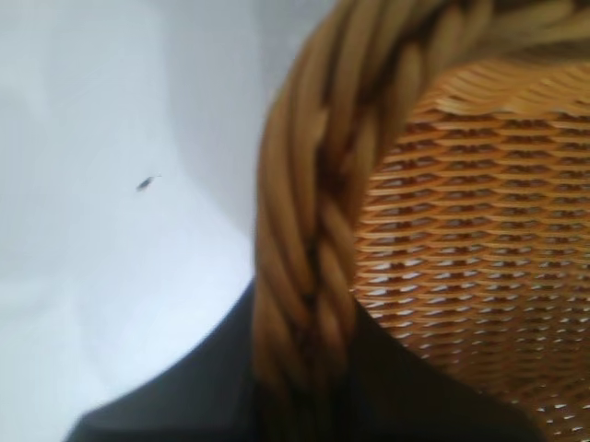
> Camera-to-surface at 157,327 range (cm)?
22.5 cm or so.
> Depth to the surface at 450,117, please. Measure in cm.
Looks like 14.2 cm.
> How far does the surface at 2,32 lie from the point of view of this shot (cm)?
Roughly 17.1 cm from the viewpoint.
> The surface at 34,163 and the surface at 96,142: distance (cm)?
About 2.4 cm apart.
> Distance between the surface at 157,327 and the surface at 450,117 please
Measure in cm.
Somewhere around 16.2 cm.
